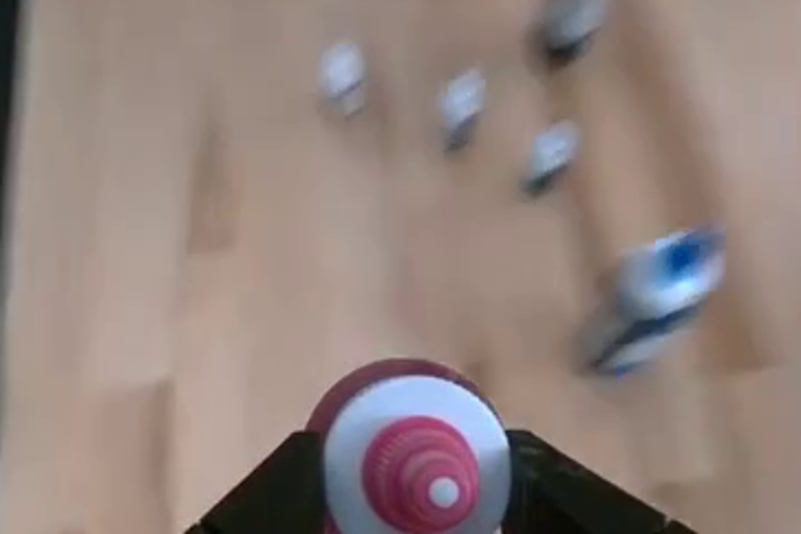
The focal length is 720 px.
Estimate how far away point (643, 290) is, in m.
0.28
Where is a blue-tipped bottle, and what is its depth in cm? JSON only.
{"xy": [674, 270], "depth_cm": 27.3}
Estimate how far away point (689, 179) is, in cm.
39.7
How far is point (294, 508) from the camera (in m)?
0.08
